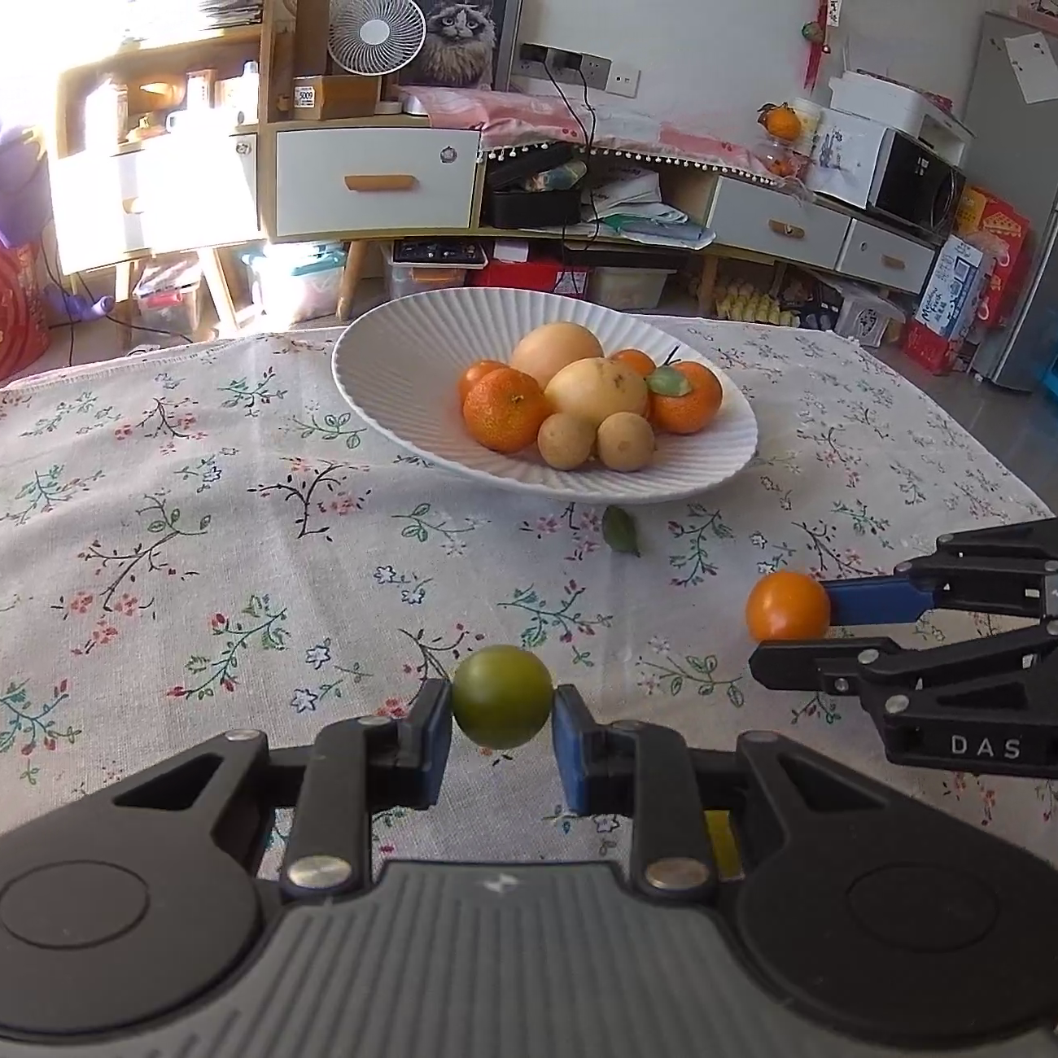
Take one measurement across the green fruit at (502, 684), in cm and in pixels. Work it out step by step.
Real size ≈ 2.6 cm
Endpoints: (502, 645), (502, 749)
Size in pixels = 749 - 645 = 104 px
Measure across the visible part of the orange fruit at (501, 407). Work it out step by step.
Real size ≈ 3.5 cm
Endpoints: (470, 390), (539, 429)
Size in pixels = √((539 - 470)² + (429 - 390)²) = 79 px
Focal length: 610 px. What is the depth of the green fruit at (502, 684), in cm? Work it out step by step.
Depth = focal length × real size / size in pixels = 610 × 2.6 / 104 = 15.2 cm
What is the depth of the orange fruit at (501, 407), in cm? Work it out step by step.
Depth = focal length × real size / size in pixels = 610 × 3.5 / 79 = 27.0 cm
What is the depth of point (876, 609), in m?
0.192
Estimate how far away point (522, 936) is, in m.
0.050
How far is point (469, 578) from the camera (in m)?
0.240
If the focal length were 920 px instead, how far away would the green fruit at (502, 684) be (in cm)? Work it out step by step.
Depth = focal length × real size / size in pixels = 920 × 2.6 / 104 = 23.0 cm
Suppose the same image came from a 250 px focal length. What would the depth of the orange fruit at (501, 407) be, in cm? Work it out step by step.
Depth = focal length × real size / size in pixels = 250 × 3.5 / 79 = 11.1 cm
